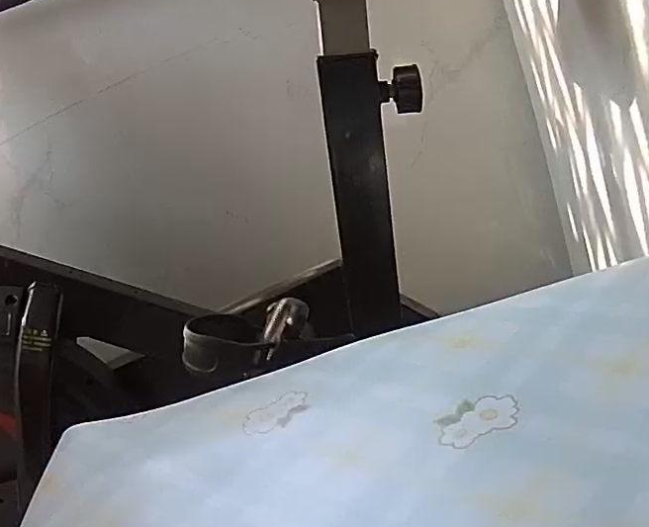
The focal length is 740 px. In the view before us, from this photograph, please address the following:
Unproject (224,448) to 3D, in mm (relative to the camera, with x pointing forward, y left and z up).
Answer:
(440, 63, -111)

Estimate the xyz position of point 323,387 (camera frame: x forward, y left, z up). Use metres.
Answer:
(0.459, 0.001, -0.077)

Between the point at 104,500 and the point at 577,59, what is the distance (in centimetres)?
65.6

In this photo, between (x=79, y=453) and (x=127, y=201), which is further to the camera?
(x=127, y=201)

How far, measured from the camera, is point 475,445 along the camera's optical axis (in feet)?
1.16

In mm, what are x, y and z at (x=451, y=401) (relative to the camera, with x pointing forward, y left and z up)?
(394, -69, -75)

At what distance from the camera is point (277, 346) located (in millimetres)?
647

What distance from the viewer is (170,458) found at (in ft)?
1.48

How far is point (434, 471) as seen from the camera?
0.35 m

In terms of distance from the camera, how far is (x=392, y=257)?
0.83 metres

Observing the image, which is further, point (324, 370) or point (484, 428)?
point (324, 370)

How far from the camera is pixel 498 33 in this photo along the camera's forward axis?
1014mm

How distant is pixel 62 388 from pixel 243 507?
546mm

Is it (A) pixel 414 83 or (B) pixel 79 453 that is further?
(A) pixel 414 83

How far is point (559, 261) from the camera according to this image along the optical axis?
3.796 feet

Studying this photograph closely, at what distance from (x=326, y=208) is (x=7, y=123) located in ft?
1.66

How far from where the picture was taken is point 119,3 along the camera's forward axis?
97.5 cm

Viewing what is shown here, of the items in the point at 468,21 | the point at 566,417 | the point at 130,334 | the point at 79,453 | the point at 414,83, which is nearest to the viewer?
the point at 566,417

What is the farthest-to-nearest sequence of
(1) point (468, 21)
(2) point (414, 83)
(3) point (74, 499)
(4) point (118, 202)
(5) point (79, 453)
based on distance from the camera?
(4) point (118, 202) > (1) point (468, 21) > (2) point (414, 83) > (5) point (79, 453) > (3) point (74, 499)

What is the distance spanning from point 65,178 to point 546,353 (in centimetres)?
86.4

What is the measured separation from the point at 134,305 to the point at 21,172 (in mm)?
386

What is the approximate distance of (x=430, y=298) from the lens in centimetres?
117.0

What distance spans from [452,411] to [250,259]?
30.20 inches
